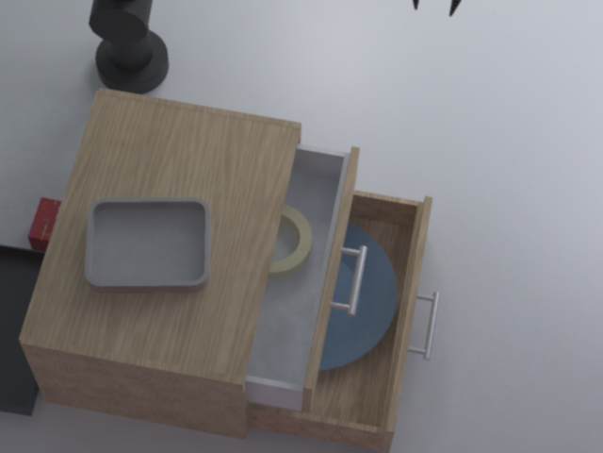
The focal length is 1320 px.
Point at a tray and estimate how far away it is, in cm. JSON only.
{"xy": [148, 245], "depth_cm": 178.5}
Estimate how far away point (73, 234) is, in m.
1.794
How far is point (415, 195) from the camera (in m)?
2.083
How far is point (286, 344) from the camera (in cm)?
183.5
